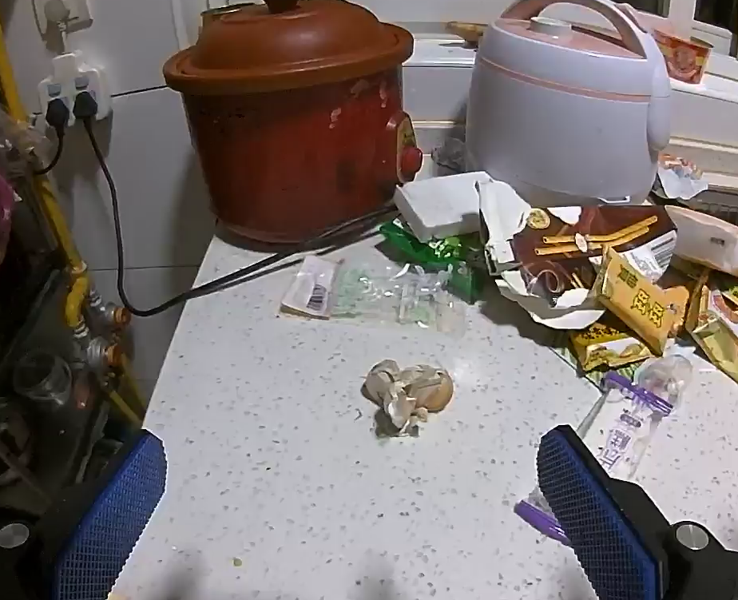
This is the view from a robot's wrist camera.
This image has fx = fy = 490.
[request] Hey, which is nearer the camera, the white speckled counter near [319, 550] or the spot at pixel [733, 271]?
[reply] The white speckled counter near [319, 550] is the nearer one.
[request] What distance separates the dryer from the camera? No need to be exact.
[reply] I can't spot any dryer.
[request] Say the depth of the red clay cooker near [291, 126]. No need to be exact.
[reply] Close to 37 cm.
[request] Let me know the depth of the white rice cooker. No need to be exact.
[reply] 37 cm, roughly.
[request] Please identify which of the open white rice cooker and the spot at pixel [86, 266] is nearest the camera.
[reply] I can't tell, because I don't see any open white rice cooker.
